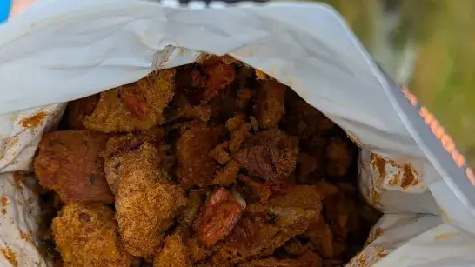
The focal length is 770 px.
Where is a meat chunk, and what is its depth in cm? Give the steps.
Location: (144, 201)
Endpoints: (143, 144), (146, 258)
Apparent size = sqrt((146 - 143)**2 + (258 - 144)**2) = 114 px
Real size ~ 3.0 cm
Distance = focal length * real size / apparent size = 770 * 3.0 / 114 = 20.3 cm
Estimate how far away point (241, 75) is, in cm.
21.1
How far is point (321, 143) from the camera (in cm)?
21.4
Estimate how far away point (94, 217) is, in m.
0.204
